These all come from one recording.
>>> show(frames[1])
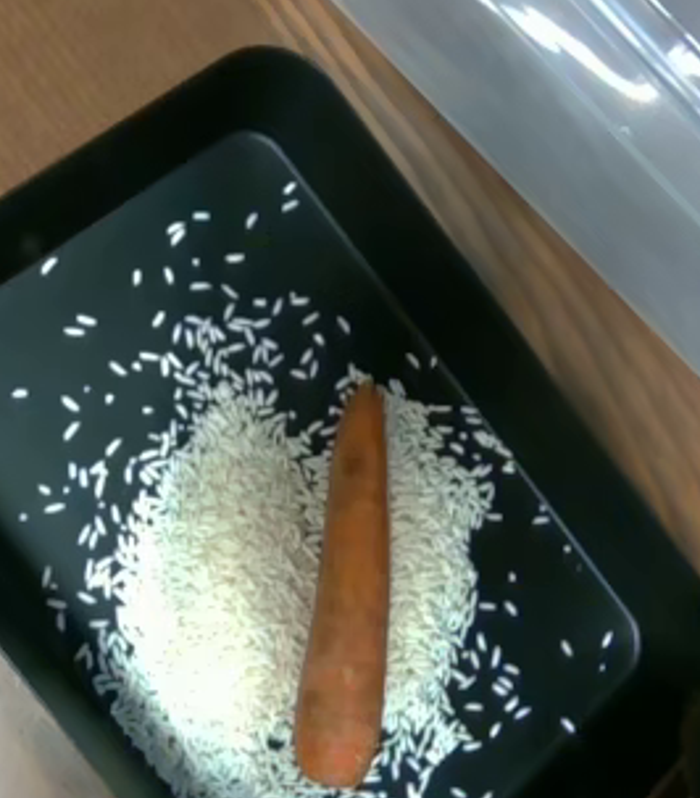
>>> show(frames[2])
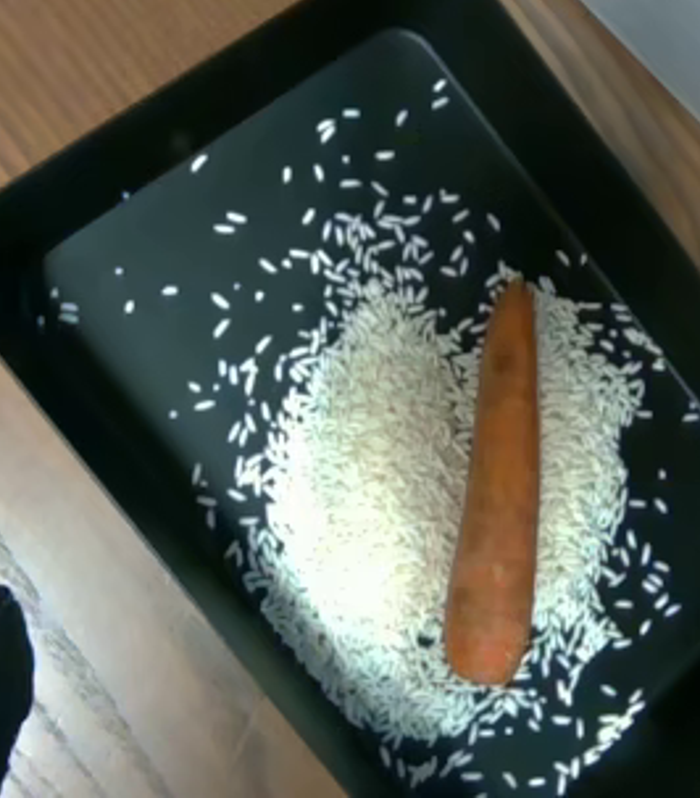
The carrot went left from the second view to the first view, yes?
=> Yes.
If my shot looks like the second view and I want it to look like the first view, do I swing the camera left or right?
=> Right.
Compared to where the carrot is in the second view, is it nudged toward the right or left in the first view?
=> Left.
